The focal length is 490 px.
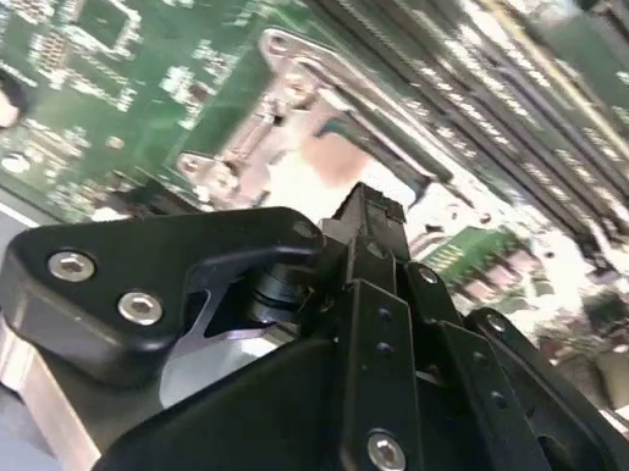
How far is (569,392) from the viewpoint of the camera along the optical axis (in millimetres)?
104

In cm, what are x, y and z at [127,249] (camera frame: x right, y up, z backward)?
(-3.2, -0.2, -8.4)

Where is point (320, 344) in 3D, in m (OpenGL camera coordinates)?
(0.001, -0.020, -0.089)

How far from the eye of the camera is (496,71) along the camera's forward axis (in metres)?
0.14

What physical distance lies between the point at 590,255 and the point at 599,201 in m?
0.02

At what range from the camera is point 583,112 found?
0.481 ft

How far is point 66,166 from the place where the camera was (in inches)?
7.49

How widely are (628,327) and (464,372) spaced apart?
0.485ft

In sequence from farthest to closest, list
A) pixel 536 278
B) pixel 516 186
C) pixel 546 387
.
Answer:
1. pixel 536 278
2. pixel 516 186
3. pixel 546 387

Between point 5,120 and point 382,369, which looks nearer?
point 382,369

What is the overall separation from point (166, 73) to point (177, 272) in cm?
10.0

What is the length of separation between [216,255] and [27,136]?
5.22 inches

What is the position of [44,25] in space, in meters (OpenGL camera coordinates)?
(-0.085, 0.067, -0.157)

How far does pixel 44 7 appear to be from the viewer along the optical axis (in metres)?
0.15

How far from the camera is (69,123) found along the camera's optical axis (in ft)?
0.58

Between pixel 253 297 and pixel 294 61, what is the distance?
78 mm

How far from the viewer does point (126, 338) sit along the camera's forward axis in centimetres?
6.9

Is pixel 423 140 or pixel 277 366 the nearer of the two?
pixel 277 366

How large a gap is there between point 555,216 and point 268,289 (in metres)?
0.12

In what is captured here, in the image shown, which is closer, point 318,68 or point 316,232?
point 316,232

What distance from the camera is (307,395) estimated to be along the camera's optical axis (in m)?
0.08

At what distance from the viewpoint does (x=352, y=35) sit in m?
0.14

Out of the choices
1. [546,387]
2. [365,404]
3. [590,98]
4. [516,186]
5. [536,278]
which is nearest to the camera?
[365,404]
